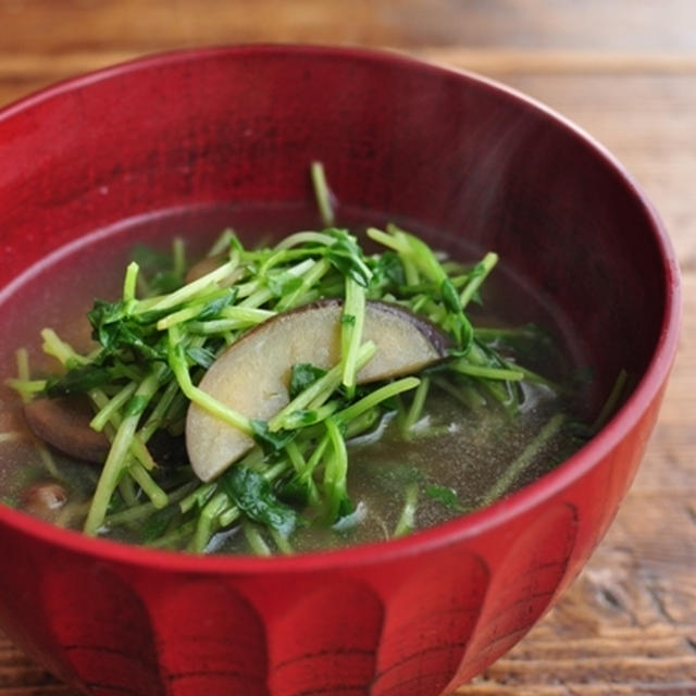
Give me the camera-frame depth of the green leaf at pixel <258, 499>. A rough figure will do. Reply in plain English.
In this image, the depth of the green leaf at pixel <258, 499> is roughly 0.30 metres.

